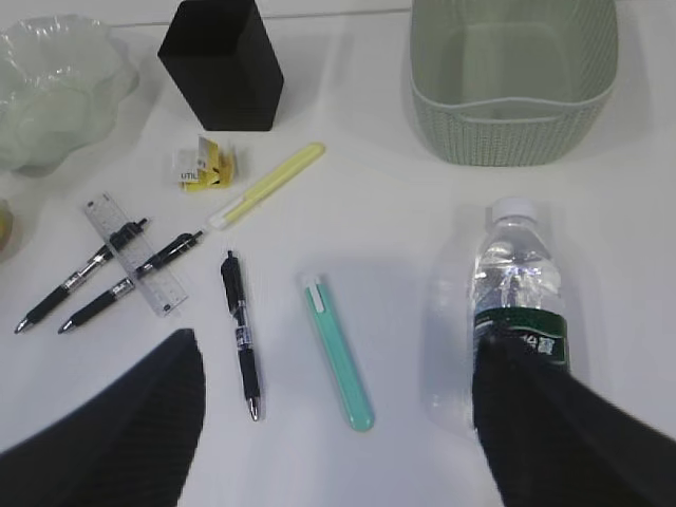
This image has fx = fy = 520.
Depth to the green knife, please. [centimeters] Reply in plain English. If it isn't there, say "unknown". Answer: 39.2 cm, roughly.
